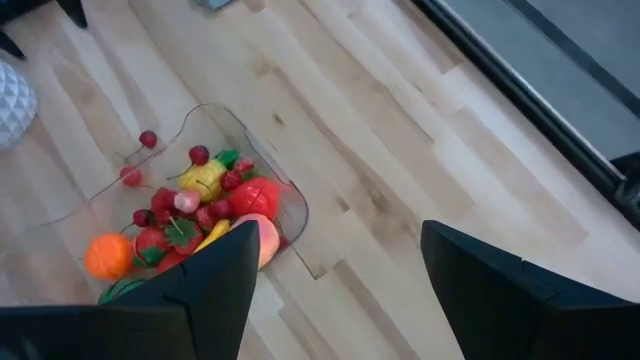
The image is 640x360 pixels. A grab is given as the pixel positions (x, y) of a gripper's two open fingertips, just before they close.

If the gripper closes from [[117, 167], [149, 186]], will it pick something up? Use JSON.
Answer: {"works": true}

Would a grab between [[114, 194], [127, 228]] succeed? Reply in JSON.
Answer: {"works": false, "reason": "misses"}

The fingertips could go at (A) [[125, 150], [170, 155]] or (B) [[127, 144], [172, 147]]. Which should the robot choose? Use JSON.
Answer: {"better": "B", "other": "slips"}

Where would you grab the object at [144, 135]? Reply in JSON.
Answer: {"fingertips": [[148, 157], [151, 125]]}

